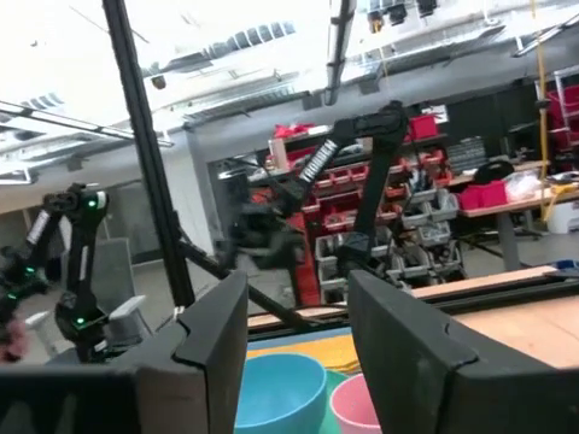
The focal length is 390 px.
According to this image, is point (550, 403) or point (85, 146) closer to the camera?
point (550, 403)

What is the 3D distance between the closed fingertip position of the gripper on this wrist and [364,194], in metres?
0.65

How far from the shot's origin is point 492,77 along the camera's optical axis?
495.0 cm

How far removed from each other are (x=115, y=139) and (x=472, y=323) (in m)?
5.41

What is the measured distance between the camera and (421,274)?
7.419 feet

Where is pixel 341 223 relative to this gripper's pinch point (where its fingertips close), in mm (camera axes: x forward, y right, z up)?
(2318, 314, -22)

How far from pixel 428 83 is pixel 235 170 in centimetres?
271.0

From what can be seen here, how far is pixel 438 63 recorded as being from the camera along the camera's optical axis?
5.01 m

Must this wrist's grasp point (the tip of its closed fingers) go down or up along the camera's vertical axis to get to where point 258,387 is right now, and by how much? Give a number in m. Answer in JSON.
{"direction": "down", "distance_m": 0.195}

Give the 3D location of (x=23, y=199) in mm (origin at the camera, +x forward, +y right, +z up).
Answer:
(5022, -3651, 241)

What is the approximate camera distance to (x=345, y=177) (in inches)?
97.48

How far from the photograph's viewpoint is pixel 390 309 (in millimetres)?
81

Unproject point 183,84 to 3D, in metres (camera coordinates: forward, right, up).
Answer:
(4.719, -1.313, 1.634)

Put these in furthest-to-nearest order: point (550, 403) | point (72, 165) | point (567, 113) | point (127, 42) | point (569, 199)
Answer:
1. point (72, 165)
2. point (567, 113)
3. point (569, 199)
4. point (127, 42)
5. point (550, 403)

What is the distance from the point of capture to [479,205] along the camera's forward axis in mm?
2267

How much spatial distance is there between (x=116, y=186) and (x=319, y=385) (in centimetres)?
523.3

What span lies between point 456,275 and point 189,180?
3.88 meters

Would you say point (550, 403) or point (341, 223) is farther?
point (341, 223)

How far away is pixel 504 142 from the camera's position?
460.1cm

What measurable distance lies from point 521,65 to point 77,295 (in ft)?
18.45

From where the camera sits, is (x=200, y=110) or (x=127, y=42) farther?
(x=200, y=110)

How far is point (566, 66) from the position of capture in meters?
4.83

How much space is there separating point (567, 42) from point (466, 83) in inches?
46.12

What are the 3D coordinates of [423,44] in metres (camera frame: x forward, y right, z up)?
(4.705, 1.571, 2.040)

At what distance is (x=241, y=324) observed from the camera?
8.7 centimetres

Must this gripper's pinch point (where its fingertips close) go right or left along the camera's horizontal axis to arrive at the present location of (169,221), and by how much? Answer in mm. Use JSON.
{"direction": "left", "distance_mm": 235}

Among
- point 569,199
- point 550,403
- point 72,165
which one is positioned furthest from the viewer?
point 72,165
